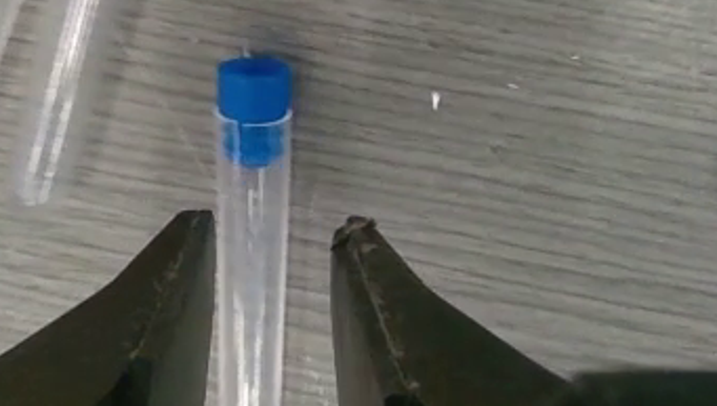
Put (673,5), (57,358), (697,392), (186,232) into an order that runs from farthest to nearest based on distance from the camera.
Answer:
(673,5)
(186,232)
(57,358)
(697,392)

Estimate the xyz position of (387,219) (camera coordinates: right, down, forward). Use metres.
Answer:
(0.005, 0.003, 0.174)

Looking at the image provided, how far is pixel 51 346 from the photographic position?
0.292ft

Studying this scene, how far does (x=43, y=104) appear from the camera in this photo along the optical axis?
0.167 m

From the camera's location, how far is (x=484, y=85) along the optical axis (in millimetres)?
161

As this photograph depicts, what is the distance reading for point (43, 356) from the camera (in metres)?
0.086

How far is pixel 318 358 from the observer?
0.189 metres

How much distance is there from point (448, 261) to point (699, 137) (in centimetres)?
5.0

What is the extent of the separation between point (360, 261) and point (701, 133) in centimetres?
7.6

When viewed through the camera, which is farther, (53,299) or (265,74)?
(53,299)

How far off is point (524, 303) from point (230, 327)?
2.28 inches

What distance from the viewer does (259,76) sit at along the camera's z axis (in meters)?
0.152

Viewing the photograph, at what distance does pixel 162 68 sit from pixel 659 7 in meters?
0.087

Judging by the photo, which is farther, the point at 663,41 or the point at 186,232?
the point at 663,41

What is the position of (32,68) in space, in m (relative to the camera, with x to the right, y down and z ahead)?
(-0.061, -0.025, 0.164)

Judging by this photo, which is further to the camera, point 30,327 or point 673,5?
point 30,327

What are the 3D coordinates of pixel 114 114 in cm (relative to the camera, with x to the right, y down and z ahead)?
(-4.6, -1.7, 16.7)

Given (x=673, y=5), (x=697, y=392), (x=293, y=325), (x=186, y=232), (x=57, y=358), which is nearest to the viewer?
(x=697, y=392)

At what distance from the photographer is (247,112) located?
155 mm

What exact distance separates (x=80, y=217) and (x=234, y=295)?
3.4 cm

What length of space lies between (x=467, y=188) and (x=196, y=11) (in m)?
0.059

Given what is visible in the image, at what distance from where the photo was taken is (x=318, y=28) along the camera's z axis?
158 mm

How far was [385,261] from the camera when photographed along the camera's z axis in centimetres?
11.9
